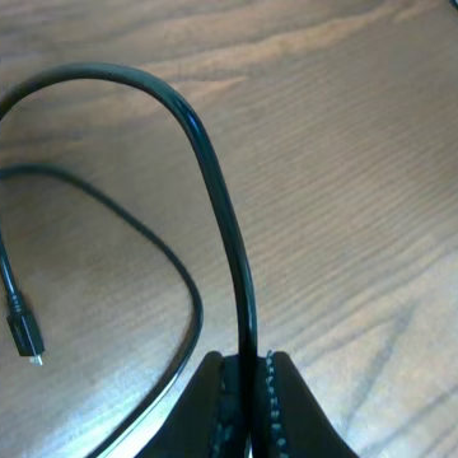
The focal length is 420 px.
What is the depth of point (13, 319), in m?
0.19
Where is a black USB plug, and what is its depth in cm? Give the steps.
Position in the image: (23, 325)
Endpoints: (13, 294), (36, 364)
Apparent size = √((36 − 13)² + (364 − 294)²) = 74 px
Real size ≈ 3.5 cm
Distance from the camera = focal length × real size ÷ apparent size = 420 × 3.5 ÷ 74 = 19.9 cm
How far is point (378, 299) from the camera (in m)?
0.27
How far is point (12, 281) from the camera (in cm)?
19.5
